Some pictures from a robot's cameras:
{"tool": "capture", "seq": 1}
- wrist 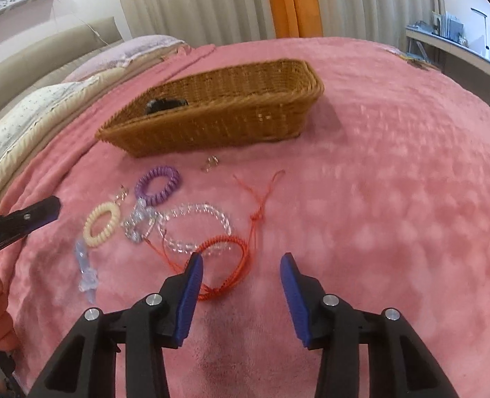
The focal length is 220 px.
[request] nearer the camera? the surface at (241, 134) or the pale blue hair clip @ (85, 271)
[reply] The nearer one is the pale blue hair clip @ (85, 271).
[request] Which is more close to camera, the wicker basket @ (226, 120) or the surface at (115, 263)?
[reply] That would be the surface at (115, 263).
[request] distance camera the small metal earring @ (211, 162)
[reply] 224 millimetres or so.
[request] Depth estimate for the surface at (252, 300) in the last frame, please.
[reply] It's 118 millimetres away.
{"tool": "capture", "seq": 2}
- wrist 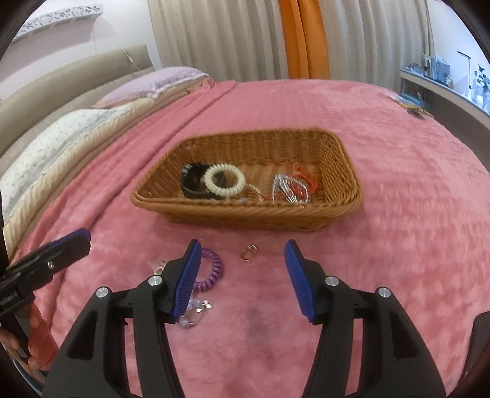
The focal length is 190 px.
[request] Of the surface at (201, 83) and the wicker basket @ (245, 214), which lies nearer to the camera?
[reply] Looks like the wicker basket @ (245, 214).
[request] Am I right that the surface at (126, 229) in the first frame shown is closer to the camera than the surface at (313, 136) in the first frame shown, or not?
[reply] yes
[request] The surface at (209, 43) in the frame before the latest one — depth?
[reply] The depth is 1608 millimetres.
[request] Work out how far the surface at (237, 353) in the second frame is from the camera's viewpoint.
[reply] Looks like 126 millimetres.
